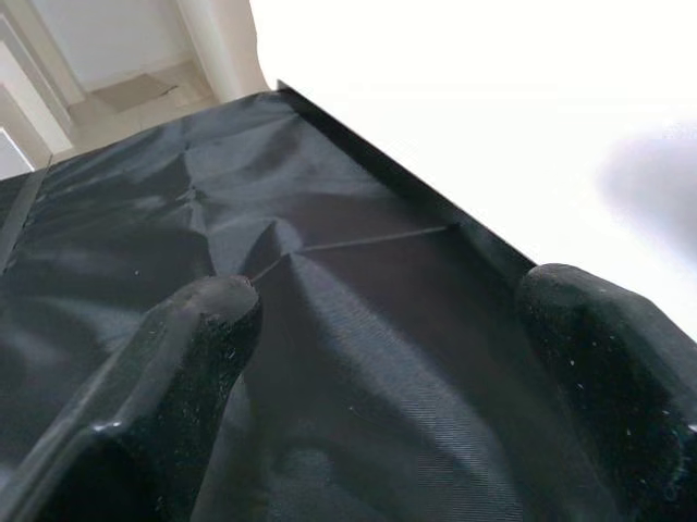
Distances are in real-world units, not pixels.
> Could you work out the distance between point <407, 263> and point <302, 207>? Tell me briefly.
The distance separating point <407, 263> and point <302, 207> is roughly 9.5 centimetres.
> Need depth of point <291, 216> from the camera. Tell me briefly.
The camera sees point <291, 216> at a depth of 27.5 centimetres.
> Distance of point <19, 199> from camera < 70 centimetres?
Yes.
